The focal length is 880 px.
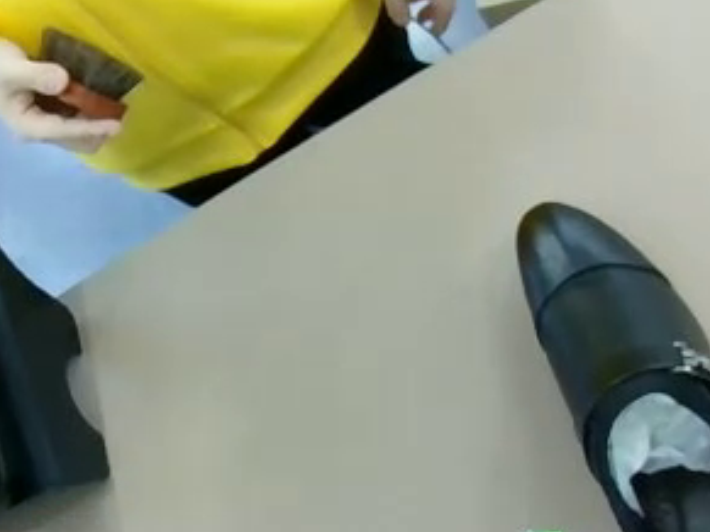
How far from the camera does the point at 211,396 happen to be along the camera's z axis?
0.648 meters

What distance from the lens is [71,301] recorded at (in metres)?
0.748

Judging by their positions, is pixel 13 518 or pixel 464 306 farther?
pixel 13 518

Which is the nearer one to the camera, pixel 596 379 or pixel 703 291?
pixel 596 379

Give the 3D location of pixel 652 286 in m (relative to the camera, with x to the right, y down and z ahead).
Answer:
(0.165, 0.010, 0.474)

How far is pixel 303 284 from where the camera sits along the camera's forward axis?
2.114 ft

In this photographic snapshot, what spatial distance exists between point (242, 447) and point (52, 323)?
0.206 m

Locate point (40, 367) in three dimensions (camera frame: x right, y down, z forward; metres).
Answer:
(-0.244, 0.078, 0.658)

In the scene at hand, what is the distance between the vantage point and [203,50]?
0.791 m

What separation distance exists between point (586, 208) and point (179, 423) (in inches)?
13.19

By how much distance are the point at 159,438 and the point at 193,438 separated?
33 mm

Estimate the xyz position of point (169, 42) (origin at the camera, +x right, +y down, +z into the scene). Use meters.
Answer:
(-0.164, -0.202, 0.770)

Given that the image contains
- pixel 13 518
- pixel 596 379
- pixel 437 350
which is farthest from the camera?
pixel 13 518

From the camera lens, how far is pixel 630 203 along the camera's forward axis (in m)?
0.552

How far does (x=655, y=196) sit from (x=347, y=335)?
228 mm

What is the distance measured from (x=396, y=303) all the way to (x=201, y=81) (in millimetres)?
342

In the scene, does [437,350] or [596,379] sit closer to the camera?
[596,379]

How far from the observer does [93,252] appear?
2.095 meters

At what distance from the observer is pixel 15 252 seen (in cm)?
224.4

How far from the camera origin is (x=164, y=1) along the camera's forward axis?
727mm

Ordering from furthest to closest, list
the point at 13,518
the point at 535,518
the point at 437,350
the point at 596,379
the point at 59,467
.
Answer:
the point at 13,518 → the point at 59,467 → the point at 437,350 → the point at 535,518 → the point at 596,379

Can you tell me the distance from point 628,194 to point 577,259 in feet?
0.270

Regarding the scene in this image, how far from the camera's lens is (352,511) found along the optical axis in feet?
1.854
